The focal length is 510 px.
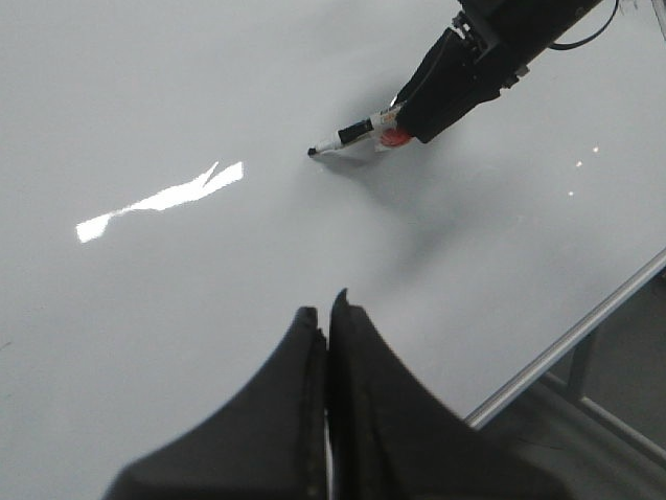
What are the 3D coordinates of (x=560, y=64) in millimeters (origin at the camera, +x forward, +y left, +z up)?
(540, -242, 197)

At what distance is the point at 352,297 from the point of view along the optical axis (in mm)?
432

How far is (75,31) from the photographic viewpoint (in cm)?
34.3

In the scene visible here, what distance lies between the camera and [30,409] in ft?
1.070

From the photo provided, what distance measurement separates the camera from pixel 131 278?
356 mm

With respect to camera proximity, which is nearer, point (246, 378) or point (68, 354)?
point (68, 354)

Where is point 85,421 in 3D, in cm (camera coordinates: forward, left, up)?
(33.9, 16.0, -11.0)

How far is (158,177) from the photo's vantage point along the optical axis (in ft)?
1.204

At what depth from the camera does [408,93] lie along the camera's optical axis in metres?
0.394

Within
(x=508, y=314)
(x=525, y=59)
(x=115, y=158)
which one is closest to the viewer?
(x=525, y=59)

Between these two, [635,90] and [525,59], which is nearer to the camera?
[525,59]

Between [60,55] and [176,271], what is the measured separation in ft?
0.535

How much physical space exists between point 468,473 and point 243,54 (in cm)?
39.0

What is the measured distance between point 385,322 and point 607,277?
27.7cm

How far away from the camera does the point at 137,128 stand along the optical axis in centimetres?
36.1

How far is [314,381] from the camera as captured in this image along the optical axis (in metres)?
0.094

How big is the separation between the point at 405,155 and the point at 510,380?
0.777ft

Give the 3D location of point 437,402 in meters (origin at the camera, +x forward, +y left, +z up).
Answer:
(0.082, -0.016, -0.024)

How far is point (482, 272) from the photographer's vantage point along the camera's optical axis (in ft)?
1.592

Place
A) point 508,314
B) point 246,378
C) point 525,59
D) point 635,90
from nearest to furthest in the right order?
1. point 525,59
2. point 246,378
3. point 508,314
4. point 635,90

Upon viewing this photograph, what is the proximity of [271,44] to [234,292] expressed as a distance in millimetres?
199

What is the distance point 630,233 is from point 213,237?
18.18 inches

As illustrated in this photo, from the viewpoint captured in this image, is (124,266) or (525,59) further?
(124,266)
